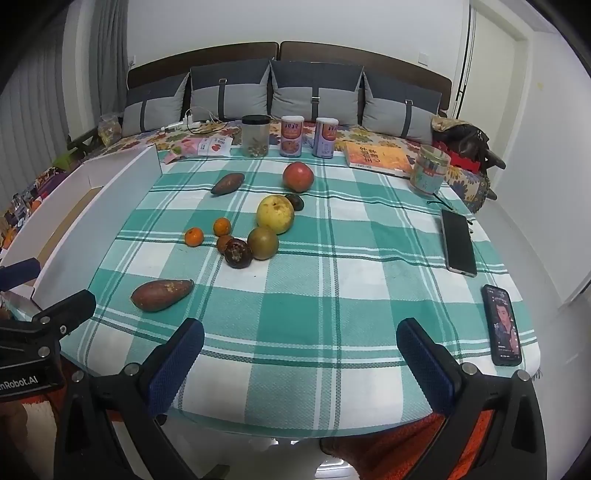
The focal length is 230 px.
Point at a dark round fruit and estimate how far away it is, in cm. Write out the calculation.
Location: (239, 255)
Opposite edges: (230, 240), (244, 267)
Size in pixels = √((244 - 230)² + (267 - 240)²) = 30 px
Physical size ≈ 4.4 cm
Distance = focal length · physical size / size in pixels = 230 · 4.4 / 30 = 33.7 cm
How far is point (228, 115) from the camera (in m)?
1.20
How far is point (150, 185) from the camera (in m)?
0.48
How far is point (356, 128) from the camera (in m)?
1.25
